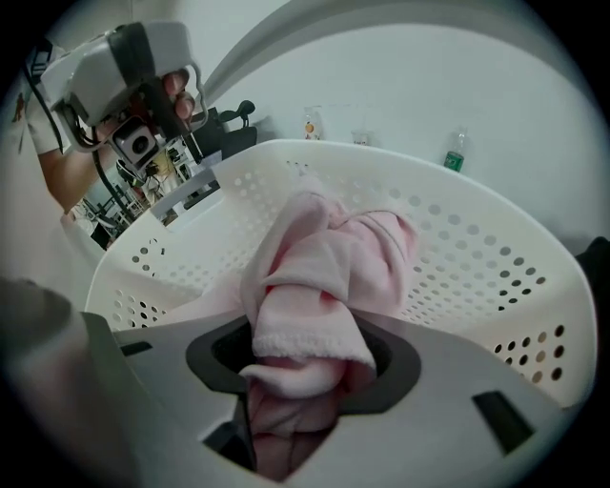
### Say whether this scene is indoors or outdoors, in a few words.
Indoors, in a room

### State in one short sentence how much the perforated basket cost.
I can't tell the basket's price from a photo.

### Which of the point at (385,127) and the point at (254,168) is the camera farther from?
point at (385,127)

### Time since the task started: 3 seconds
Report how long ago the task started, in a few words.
3 seconds ago

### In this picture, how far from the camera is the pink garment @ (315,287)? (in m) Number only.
0.081

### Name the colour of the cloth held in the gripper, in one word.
Pink

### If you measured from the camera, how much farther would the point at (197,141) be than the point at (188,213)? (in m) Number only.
0.626

